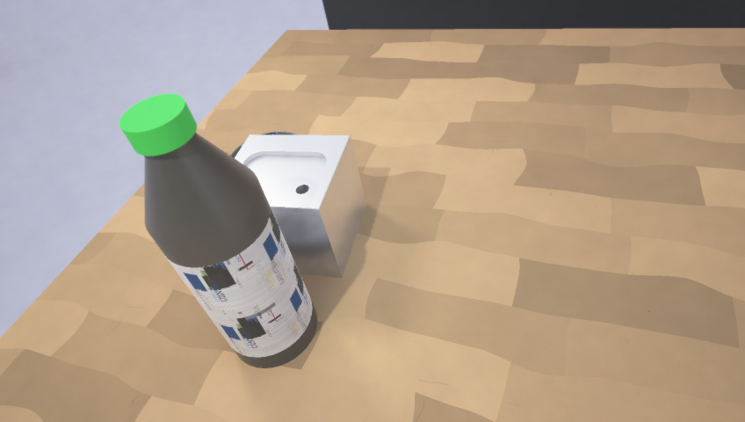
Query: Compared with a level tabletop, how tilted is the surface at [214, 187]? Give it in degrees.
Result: 64°
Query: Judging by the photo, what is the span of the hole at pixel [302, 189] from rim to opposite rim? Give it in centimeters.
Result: 0.9cm
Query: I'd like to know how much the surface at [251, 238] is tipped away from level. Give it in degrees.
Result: 90°
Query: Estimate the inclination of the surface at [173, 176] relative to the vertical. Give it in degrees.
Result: 26°
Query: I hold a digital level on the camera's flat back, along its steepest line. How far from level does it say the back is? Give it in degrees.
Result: 46°
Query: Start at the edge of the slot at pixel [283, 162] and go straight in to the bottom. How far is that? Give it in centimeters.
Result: 0.4cm
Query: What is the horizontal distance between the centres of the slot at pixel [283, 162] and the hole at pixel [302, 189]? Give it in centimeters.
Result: 3.7cm
